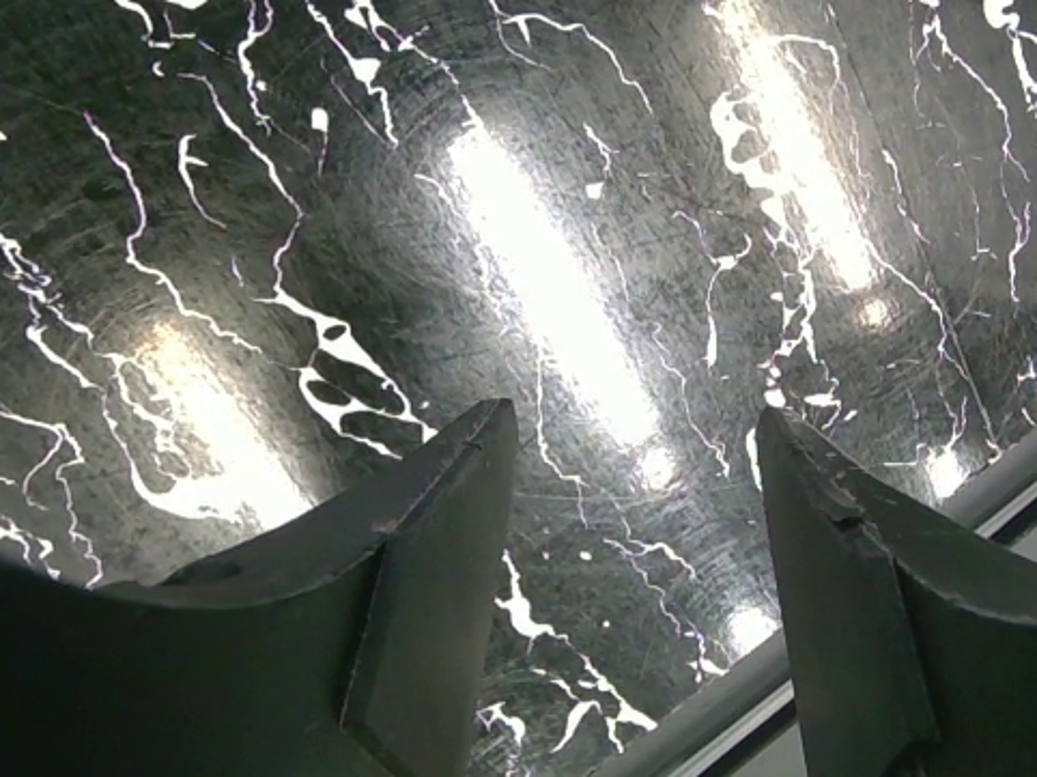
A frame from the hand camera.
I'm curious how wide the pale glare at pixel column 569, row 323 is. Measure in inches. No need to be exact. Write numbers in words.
one inch
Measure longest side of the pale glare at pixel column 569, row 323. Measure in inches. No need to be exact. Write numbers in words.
five inches
